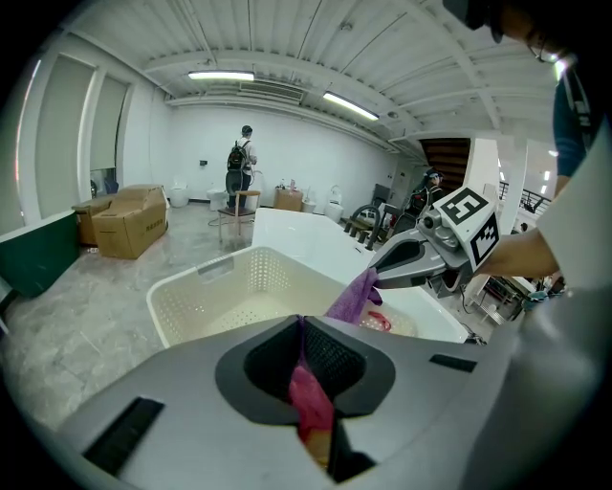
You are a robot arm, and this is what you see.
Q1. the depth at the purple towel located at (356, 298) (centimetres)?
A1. 17 cm.

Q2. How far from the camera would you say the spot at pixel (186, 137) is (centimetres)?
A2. 260 cm.

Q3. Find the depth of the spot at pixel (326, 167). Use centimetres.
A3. 394 cm.

